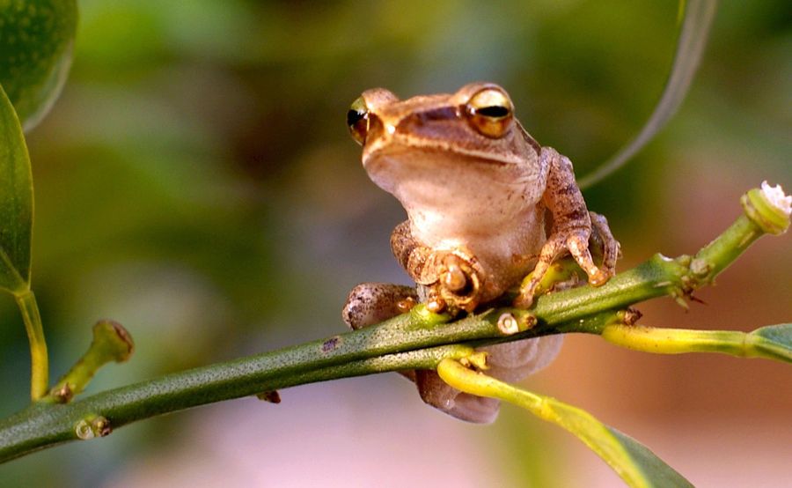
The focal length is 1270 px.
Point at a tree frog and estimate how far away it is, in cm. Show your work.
Location: (472, 220)
Endpoints: (440, 96), (495, 416)
Apparent size = sqrt((495 - 440)^2 + (416 - 96)^2) = 325 px
Actual size ≈ 4.2 cm
Distance = focal length * actual size / apparent size = 1270 * 4.2 / 325 = 16.4 cm
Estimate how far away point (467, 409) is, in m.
0.177
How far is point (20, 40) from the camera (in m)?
0.166
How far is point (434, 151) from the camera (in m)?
0.156
